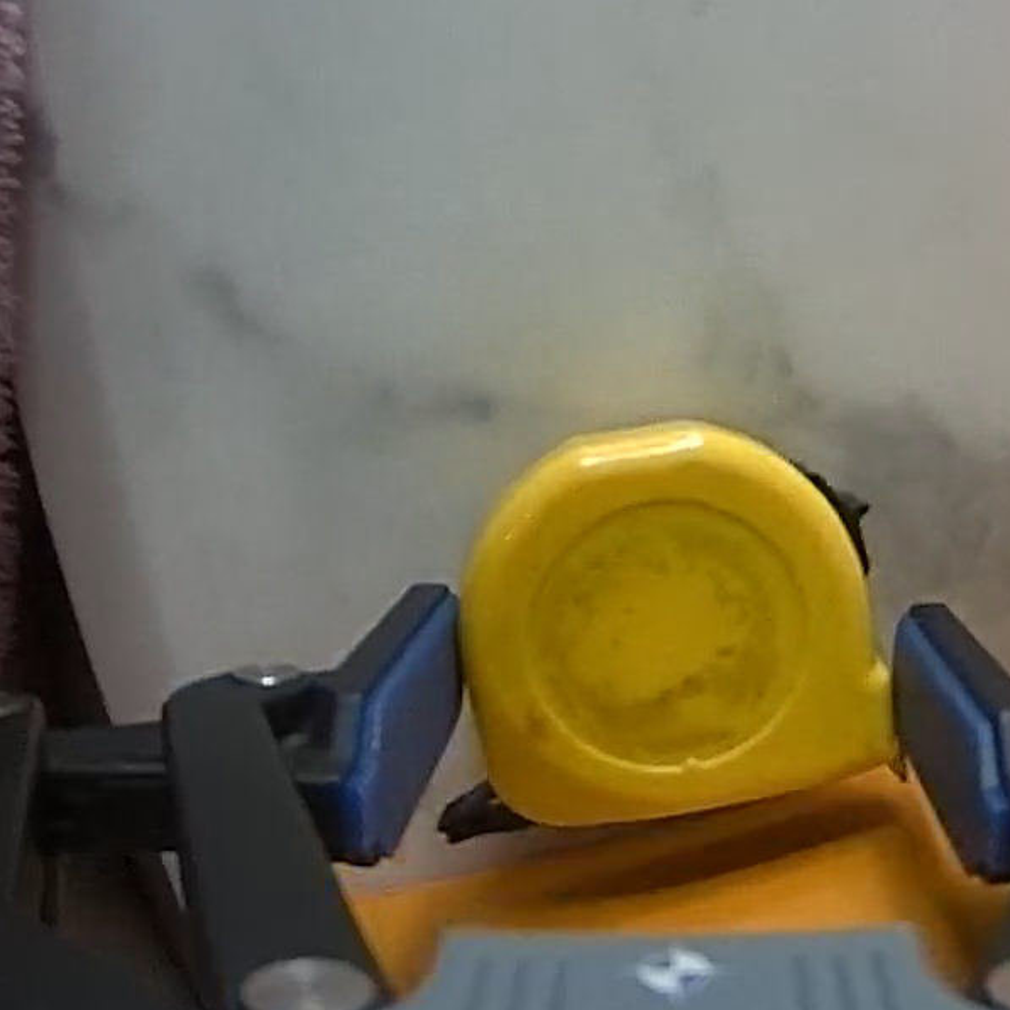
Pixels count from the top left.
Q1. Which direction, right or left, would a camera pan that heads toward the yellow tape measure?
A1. Right.

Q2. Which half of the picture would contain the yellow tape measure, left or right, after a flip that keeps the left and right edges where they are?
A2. Right.

